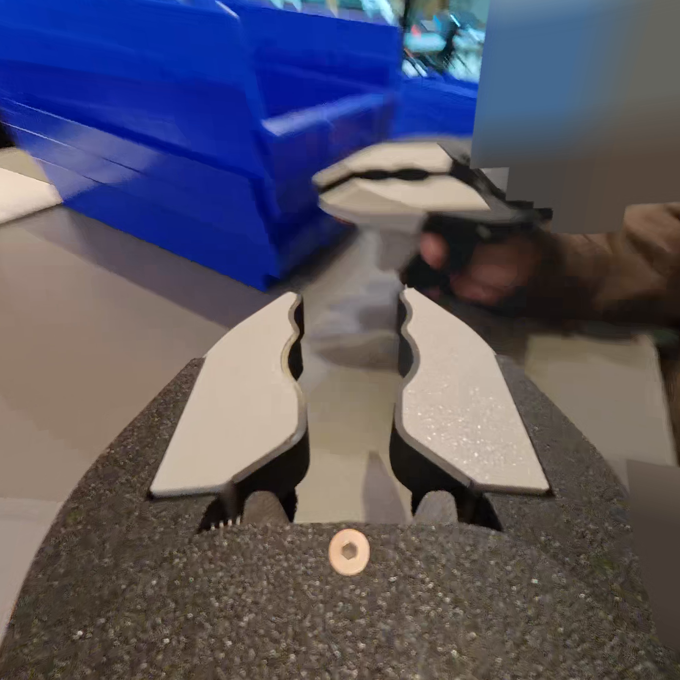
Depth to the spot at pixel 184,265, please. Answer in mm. 306 millimetres
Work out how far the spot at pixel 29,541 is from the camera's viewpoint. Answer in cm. 15.9 centimetres
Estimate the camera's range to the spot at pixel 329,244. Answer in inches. 13.8 inches
